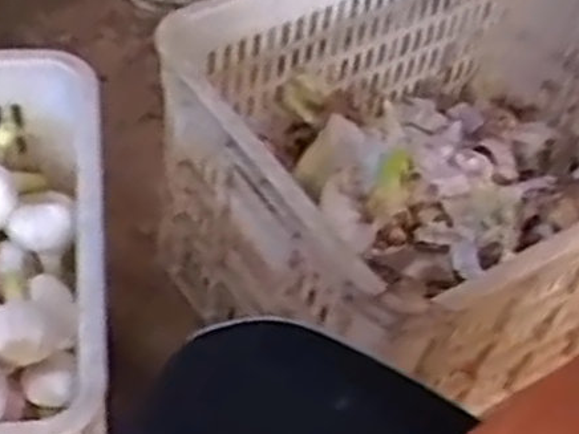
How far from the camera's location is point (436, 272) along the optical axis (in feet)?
2.930

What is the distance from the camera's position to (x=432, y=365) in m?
0.728

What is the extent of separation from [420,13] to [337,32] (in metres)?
0.107

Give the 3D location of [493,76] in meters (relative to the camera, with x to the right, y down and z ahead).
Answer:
(0.227, -0.155, 1.123)

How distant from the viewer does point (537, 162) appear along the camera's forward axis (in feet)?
3.679

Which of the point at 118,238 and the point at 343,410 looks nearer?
the point at 343,410

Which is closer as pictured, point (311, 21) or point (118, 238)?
point (311, 21)

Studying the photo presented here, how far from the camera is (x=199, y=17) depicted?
0.811 m

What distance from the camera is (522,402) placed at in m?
0.315

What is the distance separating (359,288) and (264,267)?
15.5 cm

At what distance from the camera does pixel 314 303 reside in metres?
0.757

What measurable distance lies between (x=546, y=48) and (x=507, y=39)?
0.047 m

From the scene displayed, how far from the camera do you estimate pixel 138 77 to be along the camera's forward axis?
116.4cm

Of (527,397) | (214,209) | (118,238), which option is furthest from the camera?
(118,238)

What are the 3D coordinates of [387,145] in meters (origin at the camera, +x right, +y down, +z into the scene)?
(0.091, -0.066, 0.928)

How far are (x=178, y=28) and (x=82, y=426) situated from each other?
37.3 centimetres

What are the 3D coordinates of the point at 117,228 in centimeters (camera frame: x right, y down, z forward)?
(-19.4, 1.3, 106.5)

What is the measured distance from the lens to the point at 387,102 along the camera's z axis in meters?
1.013

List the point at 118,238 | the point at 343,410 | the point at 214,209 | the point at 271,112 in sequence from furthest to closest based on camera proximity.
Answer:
the point at 118,238 → the point at 271,112 → the point at 214,209 → the point at 343,410

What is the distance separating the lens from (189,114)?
0.806 m

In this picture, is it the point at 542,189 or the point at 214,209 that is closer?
the point at 214,209

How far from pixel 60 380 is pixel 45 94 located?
0.232m

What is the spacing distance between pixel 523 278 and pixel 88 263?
1.017 ft
